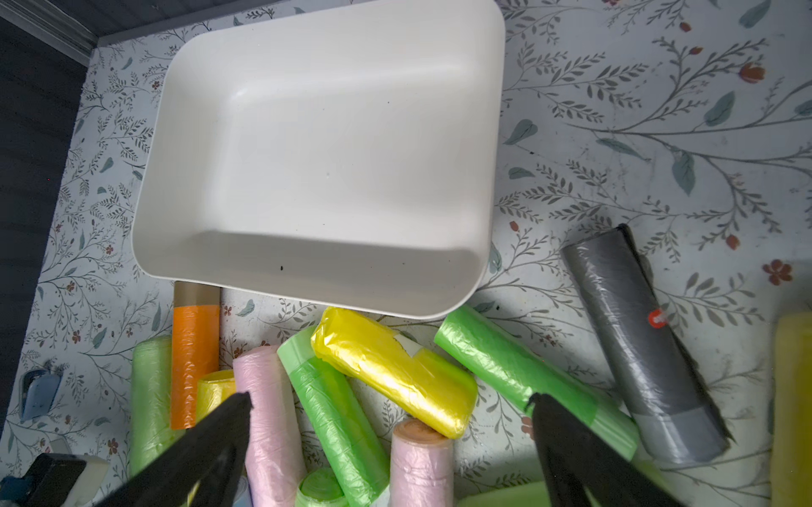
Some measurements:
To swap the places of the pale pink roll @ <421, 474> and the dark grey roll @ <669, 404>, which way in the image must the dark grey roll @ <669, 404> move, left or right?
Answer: left
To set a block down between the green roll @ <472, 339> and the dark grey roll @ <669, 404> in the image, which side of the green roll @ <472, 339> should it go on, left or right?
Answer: right
